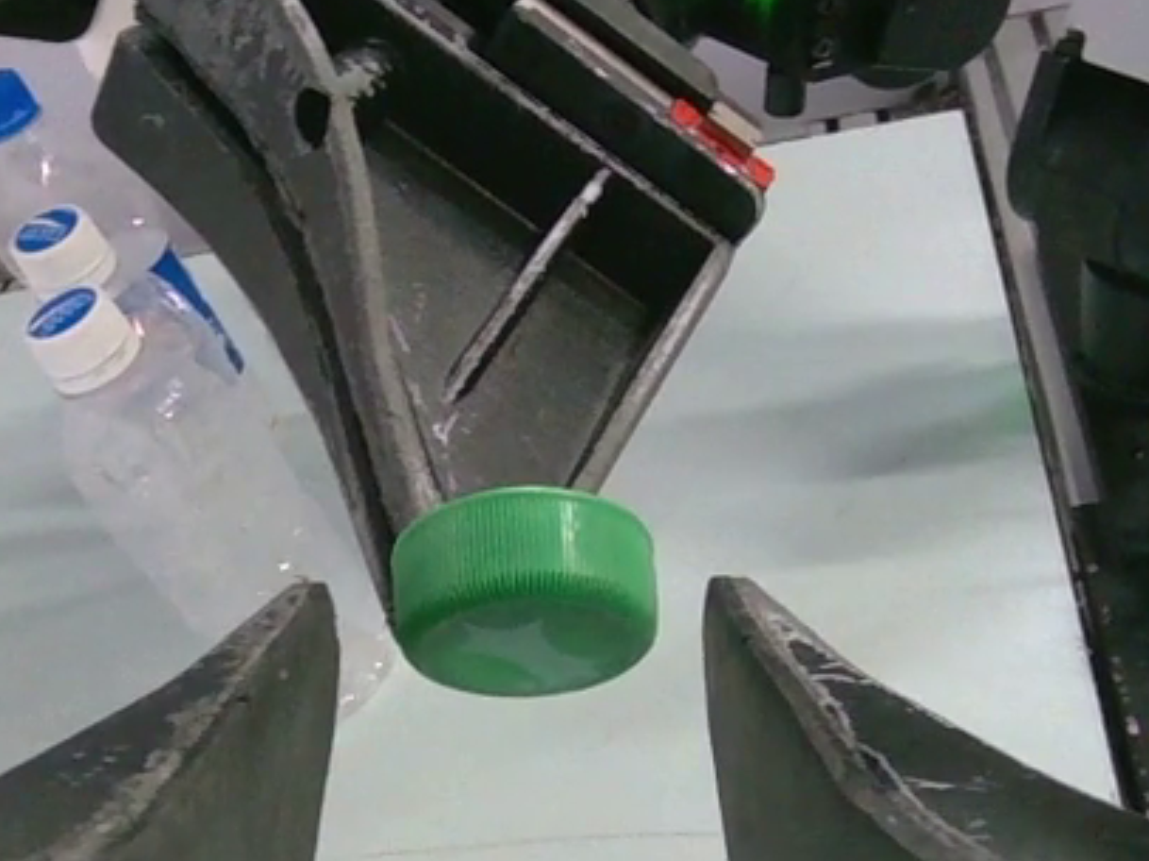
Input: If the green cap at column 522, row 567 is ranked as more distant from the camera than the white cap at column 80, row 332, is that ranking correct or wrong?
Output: wrong
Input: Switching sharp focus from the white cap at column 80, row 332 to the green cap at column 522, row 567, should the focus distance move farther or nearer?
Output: nearer
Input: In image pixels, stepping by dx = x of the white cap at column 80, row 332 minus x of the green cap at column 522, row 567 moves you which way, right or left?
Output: left
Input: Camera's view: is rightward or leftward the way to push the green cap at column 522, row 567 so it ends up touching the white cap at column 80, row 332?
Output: leftward
